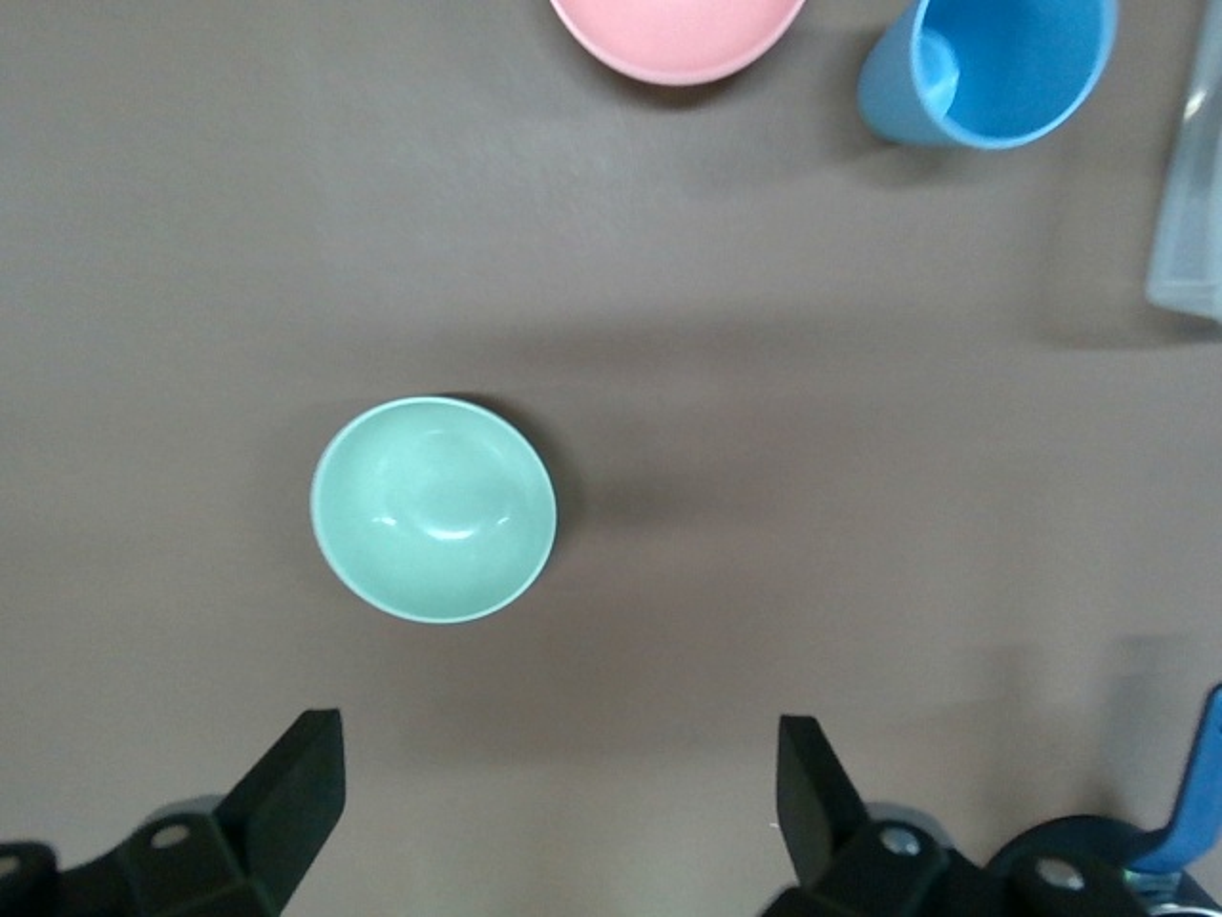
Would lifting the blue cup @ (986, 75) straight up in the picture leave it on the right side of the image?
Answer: yes
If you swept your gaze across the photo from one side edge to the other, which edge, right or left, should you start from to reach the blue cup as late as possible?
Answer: left
